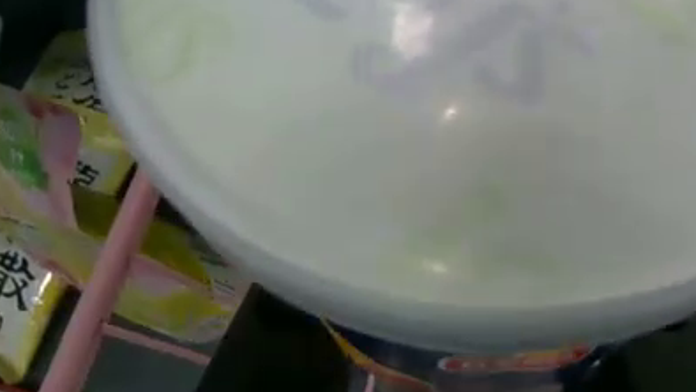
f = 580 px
the spot at pixel (73, 83) observed depth: 50 cm.
the spot at pixel (218, 302) depth estimate: 33 cm.
sensor-to-spot at pixel (0, 380) distance: 43 cm.
viewer distance to the spot at pixel (55, 55): 53 cm.
range to the spot at pixel (66, 76): 51 cm.
